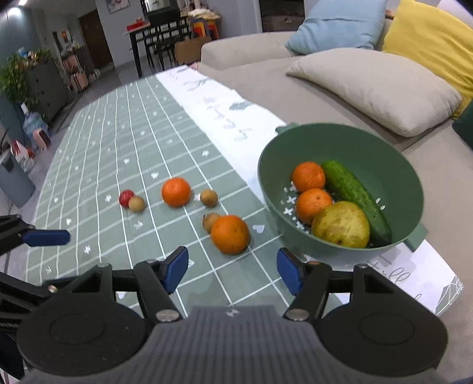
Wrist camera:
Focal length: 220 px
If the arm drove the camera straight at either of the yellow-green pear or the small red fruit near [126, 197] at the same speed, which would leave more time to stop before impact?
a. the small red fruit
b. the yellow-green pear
a.

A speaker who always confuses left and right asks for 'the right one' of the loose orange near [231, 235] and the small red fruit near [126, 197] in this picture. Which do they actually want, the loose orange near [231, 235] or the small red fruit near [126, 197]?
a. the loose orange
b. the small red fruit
b.

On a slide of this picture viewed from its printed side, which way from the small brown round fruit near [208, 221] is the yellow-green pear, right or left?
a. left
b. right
b.

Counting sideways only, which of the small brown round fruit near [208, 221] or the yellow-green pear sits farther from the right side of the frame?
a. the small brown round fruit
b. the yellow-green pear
a.

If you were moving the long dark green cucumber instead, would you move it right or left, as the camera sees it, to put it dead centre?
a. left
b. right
a.

